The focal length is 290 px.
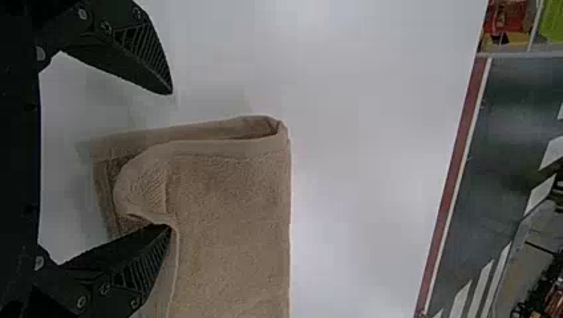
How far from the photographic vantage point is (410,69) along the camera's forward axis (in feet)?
1.25

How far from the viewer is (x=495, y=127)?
10.306 ft

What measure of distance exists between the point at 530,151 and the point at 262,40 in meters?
5.63

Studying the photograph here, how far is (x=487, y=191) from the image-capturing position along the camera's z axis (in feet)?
11.72

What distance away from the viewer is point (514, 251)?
5.53 m

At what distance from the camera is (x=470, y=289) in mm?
4311

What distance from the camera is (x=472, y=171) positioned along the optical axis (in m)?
3.04

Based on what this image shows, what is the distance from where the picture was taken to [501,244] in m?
4.81

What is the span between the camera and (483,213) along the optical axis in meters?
3.73

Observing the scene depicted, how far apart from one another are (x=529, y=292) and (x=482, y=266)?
5.29 metres

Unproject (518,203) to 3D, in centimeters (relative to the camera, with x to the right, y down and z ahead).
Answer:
(399.4, 77.3, 479.8)

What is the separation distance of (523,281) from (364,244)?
9.11 meters

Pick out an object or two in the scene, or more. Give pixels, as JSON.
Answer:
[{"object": "towel", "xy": [233, 219]}]

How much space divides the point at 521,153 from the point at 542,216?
3376 millimetres

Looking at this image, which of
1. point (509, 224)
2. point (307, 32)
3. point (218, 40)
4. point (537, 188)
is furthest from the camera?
point (537, 188)

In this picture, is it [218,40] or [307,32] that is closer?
[218,40]

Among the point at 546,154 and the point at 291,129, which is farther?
the point at 546,154

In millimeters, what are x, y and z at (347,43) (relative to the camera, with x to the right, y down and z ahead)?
(68, -120, 298)
